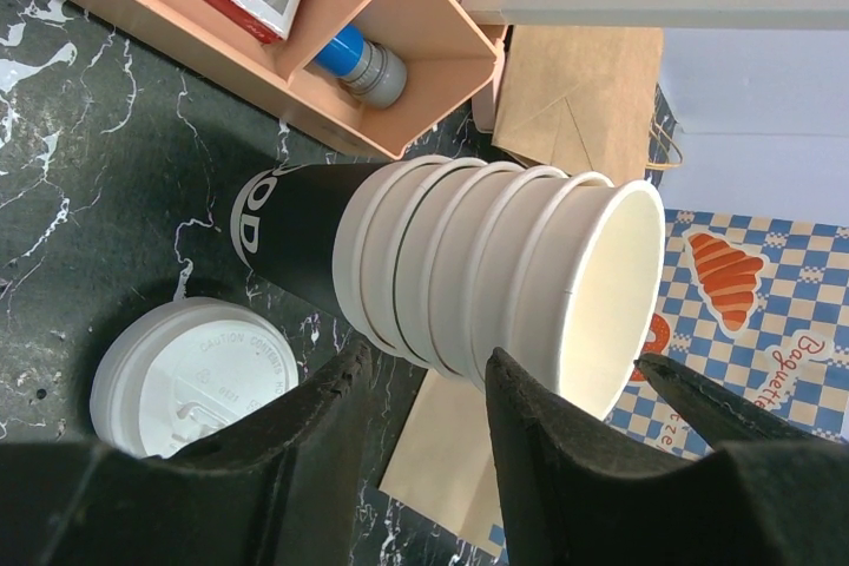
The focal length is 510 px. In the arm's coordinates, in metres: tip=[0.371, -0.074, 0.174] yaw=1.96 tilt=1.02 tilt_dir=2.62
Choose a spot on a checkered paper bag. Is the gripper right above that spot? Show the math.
Checkered paper bag: at (768, 280)
Where the gripper would land: (164, 258)
Offset right in the picture ≈ 0.256 m
Offset up in the picture ≈ -0.030 m
Picture right, in the arm's axes = (cos(yaw), sin(yaw)) = (cos(1.96), sin(1.96)) = (-0.379, 0.925)
Picture up, in the arm's axes = (-sin(yaw), cos(yaw)) = (-0.925, -0.379)
Move = offset right × picture right + offset up × picture up = 0.256 × (-0.379, 0.925) + (-0.030) × (-0.925, -0.379) = (-0.069, 0.248) m
New position = tip + move = (0.371, -0.074) + (-0.069, 0.248) = (0.302, 0.174) m
Length of the move = √((-0.069)² + 0.248²) = 0.257 m
Lined up (within 0.02 m)? 0.257 ≥ 0.02, so no
